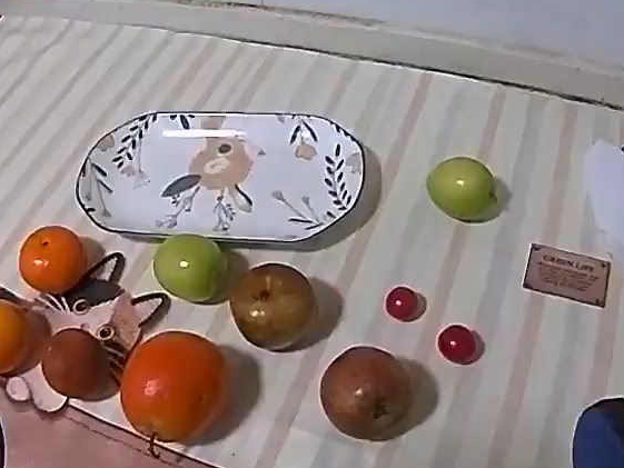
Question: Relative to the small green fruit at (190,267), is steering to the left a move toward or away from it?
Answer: toward

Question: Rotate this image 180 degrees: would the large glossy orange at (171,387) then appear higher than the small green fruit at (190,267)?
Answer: yes

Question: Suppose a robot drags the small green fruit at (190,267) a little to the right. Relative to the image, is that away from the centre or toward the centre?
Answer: toward the centre

